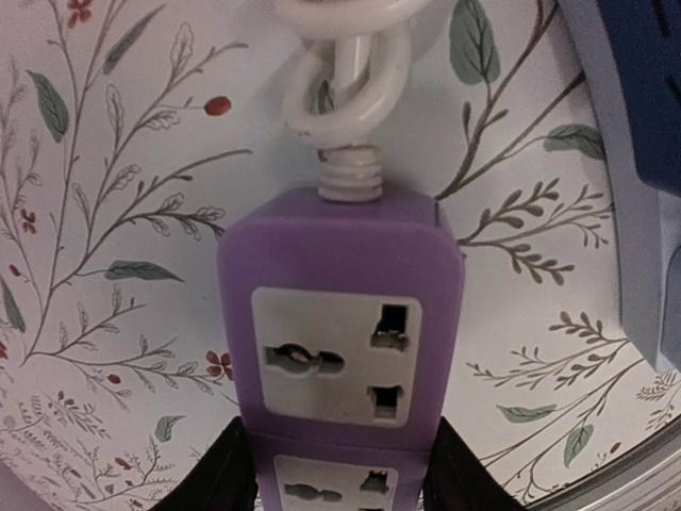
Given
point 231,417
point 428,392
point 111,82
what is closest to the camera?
point 428,392

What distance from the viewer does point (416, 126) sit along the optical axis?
92 millimetres

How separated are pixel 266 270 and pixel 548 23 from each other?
0.100 meters

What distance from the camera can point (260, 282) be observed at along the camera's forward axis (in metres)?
0.070

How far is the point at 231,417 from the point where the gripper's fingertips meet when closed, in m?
0.065

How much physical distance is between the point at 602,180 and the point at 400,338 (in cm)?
8.3

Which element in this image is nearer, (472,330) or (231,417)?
(472,330)

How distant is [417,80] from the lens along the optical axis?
0.087m

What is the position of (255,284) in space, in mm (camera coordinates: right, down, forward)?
(-16, 7, 70)

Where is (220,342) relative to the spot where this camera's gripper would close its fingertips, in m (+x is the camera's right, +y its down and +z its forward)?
(-0.042, -0.020, 0.030)

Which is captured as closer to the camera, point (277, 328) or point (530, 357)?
point (277, 328)

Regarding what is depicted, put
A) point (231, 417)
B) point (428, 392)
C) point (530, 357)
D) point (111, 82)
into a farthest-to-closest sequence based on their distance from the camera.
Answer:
point (231, 417)
point (530, 357)
point (111, 82)
point (428, 392)

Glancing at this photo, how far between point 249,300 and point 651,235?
104 millimetres

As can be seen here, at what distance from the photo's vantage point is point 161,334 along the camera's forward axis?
0.125m

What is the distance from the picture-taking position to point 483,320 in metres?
0.110

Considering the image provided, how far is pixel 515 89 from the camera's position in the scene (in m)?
0.085

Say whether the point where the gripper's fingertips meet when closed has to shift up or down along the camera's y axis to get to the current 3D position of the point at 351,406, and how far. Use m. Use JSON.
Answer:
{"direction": "up", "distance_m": 0.018}

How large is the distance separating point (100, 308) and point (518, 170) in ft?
0.515

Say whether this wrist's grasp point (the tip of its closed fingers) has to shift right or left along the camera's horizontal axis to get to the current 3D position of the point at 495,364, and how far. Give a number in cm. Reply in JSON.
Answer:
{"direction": "right", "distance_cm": 5.6}

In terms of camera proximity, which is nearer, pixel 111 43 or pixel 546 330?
pixel 111 43

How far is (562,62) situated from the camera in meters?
0.080

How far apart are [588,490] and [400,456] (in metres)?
0.176

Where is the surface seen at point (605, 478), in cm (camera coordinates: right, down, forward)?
(15.7, 13.3, 14.2)

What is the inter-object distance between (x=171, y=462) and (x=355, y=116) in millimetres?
189

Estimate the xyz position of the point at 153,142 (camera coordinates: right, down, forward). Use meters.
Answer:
(-0.057, -0.033, 0.099)

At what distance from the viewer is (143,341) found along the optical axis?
12.7 cm

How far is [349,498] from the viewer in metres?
0.088
